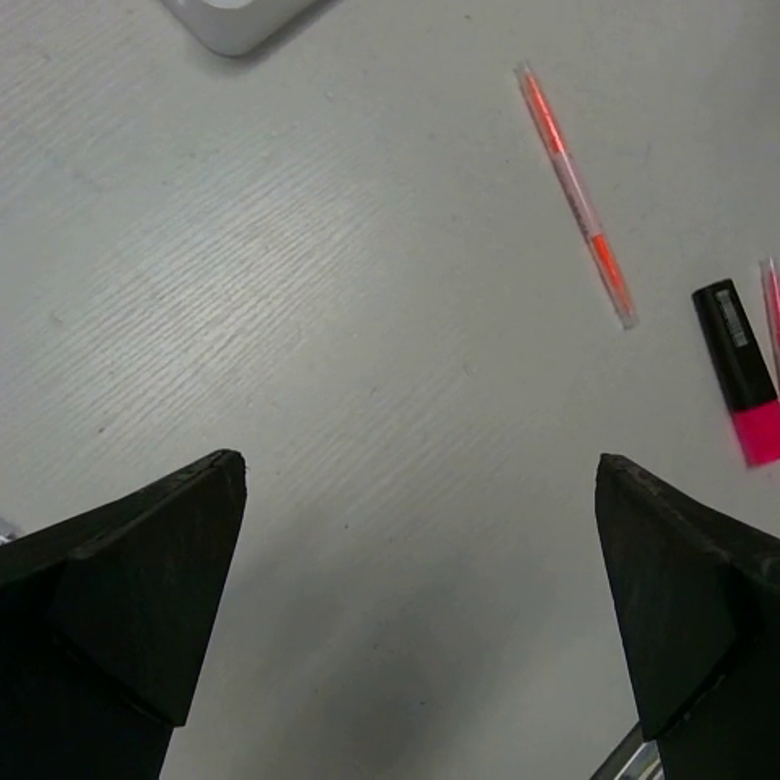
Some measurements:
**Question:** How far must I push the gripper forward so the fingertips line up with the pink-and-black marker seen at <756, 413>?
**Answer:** approx. 136 mm

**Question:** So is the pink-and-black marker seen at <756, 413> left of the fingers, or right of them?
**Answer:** right

